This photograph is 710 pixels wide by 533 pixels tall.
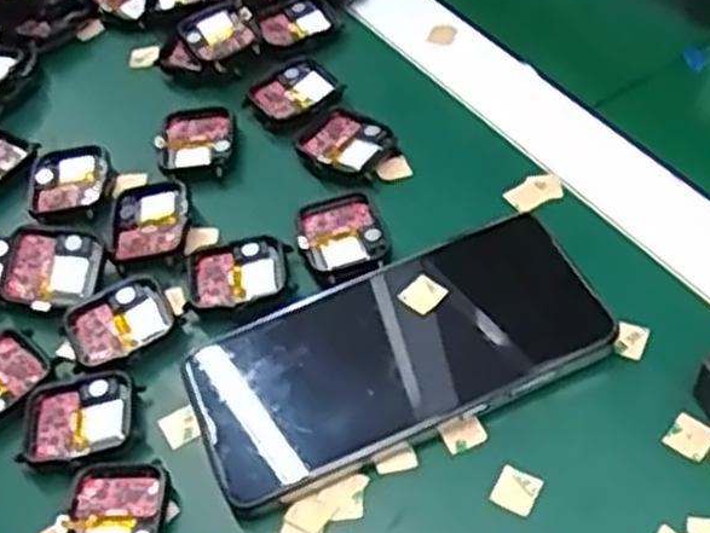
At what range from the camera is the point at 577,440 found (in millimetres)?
364

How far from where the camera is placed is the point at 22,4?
55.5cm

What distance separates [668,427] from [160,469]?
19.2 centimetres

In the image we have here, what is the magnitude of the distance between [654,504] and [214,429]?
6.55 inches

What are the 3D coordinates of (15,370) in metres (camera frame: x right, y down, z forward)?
(-0.141, 0.043, 0.410)

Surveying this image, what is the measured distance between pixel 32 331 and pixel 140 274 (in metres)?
0.051

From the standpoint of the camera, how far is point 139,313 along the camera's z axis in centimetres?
42.1

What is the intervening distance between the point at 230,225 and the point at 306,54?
117 mm

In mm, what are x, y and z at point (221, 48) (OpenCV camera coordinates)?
(-70, -115, 513)

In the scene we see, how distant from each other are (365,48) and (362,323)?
0.196 m

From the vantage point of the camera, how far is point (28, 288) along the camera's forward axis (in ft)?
1.415

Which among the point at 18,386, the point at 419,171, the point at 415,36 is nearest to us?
the point at 18,386

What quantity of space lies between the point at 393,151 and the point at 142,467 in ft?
0.625

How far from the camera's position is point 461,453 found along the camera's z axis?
36.6 cm

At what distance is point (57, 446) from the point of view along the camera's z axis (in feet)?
1.264

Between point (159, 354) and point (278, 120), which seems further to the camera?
point (278, 120)

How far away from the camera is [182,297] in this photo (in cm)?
43.0

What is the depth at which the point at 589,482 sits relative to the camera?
0.351m

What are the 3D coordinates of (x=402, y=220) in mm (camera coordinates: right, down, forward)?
(21, -21, 436)

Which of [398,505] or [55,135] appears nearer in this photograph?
[398,505]

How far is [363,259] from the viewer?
1.386 feet

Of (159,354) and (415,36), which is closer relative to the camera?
(159,354)

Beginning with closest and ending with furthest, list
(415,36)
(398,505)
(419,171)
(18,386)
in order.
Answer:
(398,505)
(18,386)
(419,171)
(415,36)
